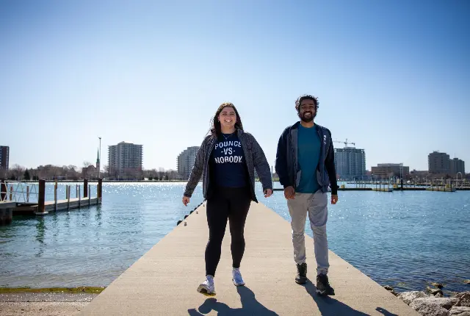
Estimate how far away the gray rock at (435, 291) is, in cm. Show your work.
Opposite edges: (425, 290), (443, 292)
True size ≈ 38.8 cm
Apparent size = √((443 - 425)² + (292 - 290)²) = 18 px
Focal length ≈ 370 px
Depth = focal length · true size / apparent size = 370 · 38.8 / 18 = 797.6 cm
